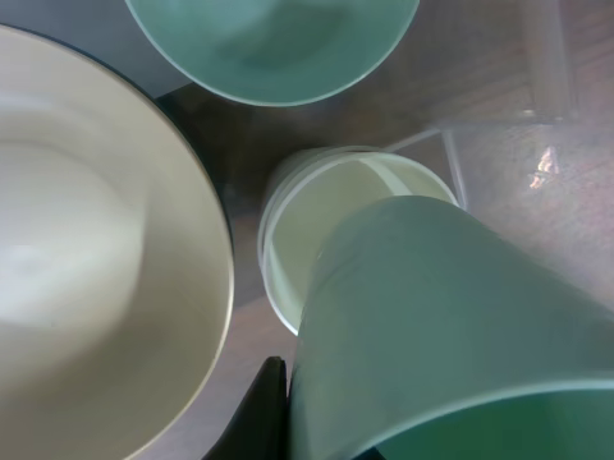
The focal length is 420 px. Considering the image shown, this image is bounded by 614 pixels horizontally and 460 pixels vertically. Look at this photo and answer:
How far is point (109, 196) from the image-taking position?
20.7cm

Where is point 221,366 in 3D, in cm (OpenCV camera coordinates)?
(-5.8, 9.2, 27.9)

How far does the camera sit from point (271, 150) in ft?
0.790

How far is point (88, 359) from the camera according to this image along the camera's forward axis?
0.222 metres

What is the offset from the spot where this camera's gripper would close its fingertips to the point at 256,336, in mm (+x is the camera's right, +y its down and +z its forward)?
(-31, 37, 182)

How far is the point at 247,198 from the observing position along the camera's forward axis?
247mm

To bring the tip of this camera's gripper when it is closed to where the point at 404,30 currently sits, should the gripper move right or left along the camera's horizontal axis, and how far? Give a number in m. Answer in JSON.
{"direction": "right", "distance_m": 0.042}

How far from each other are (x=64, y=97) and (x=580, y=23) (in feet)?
0.945

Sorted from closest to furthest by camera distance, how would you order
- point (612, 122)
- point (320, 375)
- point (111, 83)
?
point (320, 375), point (111, 83), point (612, 122)

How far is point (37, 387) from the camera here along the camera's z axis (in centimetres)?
21.5

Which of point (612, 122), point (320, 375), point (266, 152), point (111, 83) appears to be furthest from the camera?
point (612, 122)

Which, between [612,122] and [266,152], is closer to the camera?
[266,152]

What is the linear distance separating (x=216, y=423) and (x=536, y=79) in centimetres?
31.2

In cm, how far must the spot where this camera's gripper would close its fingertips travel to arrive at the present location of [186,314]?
12.6

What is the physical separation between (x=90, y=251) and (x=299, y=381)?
0.582ft

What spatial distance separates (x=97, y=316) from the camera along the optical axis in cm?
22.4

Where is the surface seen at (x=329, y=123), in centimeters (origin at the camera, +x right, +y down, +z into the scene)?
(1.3, -6.2, 24.2)

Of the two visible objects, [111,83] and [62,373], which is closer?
[111,83]

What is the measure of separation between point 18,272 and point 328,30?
200mm

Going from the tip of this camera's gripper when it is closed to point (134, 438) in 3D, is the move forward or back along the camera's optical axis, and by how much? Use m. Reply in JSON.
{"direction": "forward", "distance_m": 0.096}

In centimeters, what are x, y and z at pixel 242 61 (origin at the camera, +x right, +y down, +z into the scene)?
(-3.2, -8.2, 20.3)

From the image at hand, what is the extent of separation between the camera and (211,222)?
0.180 metres

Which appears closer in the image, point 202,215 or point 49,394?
point 202,215

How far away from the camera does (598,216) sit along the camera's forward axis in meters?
0.300

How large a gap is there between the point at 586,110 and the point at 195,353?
0.929 ft

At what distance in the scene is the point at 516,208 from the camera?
11.24 inches
